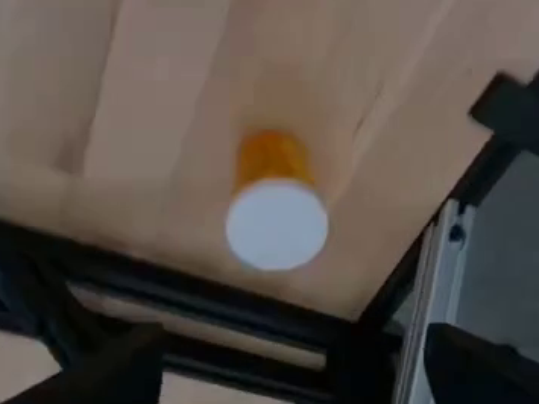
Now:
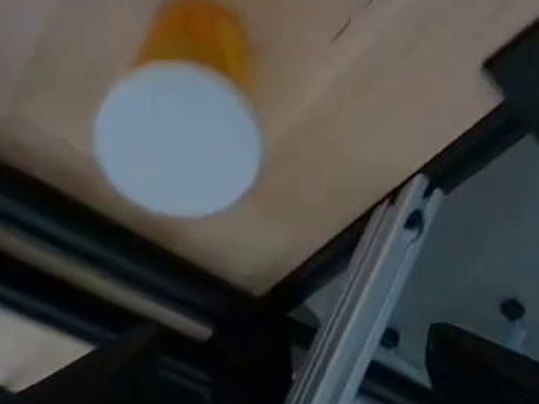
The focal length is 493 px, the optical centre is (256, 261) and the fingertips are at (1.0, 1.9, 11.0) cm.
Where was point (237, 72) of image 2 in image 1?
[299, 172]
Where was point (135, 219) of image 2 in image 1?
[251, 281]
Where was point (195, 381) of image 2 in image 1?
[323, 402]
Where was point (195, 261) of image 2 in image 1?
[300, 304]
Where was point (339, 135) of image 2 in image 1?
[380, 188]
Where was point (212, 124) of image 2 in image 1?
[293, 210]
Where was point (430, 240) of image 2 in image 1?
[478, 246]
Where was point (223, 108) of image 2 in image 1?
[295, 201]
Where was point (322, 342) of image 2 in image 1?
[409, 344]
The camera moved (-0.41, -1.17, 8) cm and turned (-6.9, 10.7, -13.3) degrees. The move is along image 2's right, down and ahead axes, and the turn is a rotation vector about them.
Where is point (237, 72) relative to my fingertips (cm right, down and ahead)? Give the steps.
In image 1: (299, 172)
Lens distortion: small
Corrected for the turn = (299, 172) rotated by (6.9, -10.7, 13.3) degrees = (234, 112)
Shift in y = 112 - 72 = 40 px
Pixels from centre = 112 - 261 = -149 px
Depth = (focal length × move down - pixels from centre × move ahead) / shift = (493 × (-1.17) - (-149) × 8) / 40 = (-576.81 - (-1192)) / 40 = 615.19 / 40 = 15.4 cm
Right of the camera = (x - centre x) × depth / focal length = (237 - 256) × 15.4 / 493 = -0.6 cm
Down from the camera = (y - centre y) × depth / focal length = (72 - 261) × 15.4 / 493 = -5.9 cm
Offset = (right, down, depth) - fingertips = (-0.6, -5.9, 15.4) - (1.0, 1.9, 11.0) = (-1.6, -7.8, 4.4) cm
Between the fingers? no
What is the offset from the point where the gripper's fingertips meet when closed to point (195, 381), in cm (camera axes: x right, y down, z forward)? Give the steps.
In image 1: (323, 402)
Lens distortion: small
Corrected for the turn = (323, 402) rotated by (6.9, -10.7, 13.3) degrees = (204, 340)
Shift in y = 340 - 381 = -41 px
Pixels from centre = 340 - 261 = 79 px
Depth = (focal length × move down - pixels from centre × move ahead) / shift = (493 × (-1.17) - 79 × 8) / (-41) = (-576.81 - 632) / (-41) = -1208.81 / (-41) = 29.5 cm
Right of the camera = (x - centre x) × depth / focal length = (195 - 256) × 29.5 / 493 = -3.7 cm
Down from the camera = (y - centre y) × depth / focal length = (381 - 261) × 29.5 / 493 = 7.2 cm
Offset = (right, down, depth) - fingertips = (-3.7, 7.2, 29.5) - (1.0, 1.9, 11.0) = (-4.7, 5.3, 18.5) cm
Between the fingers? no
